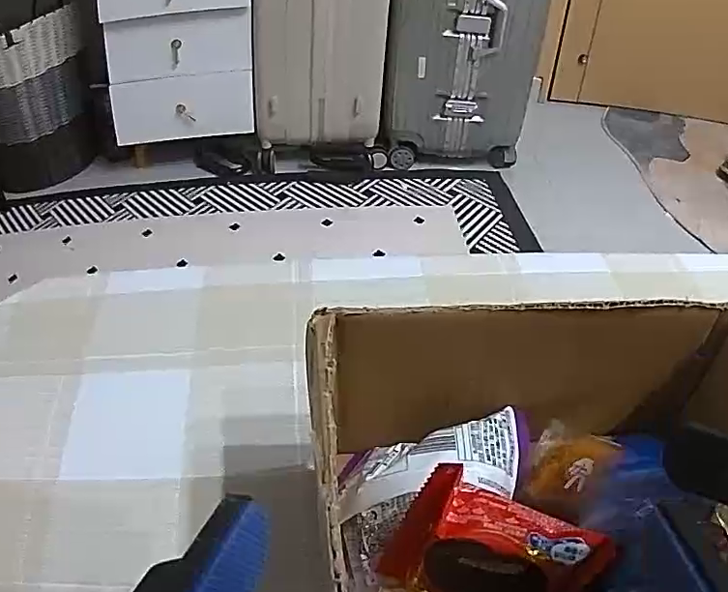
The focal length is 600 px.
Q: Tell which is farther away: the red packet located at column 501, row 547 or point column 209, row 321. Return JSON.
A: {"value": "point column 209, row 321"}
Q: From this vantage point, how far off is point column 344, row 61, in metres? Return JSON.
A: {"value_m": 1.222}
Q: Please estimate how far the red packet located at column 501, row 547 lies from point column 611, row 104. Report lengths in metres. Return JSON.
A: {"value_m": 2.044}
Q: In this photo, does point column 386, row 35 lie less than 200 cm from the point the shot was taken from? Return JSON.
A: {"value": true}
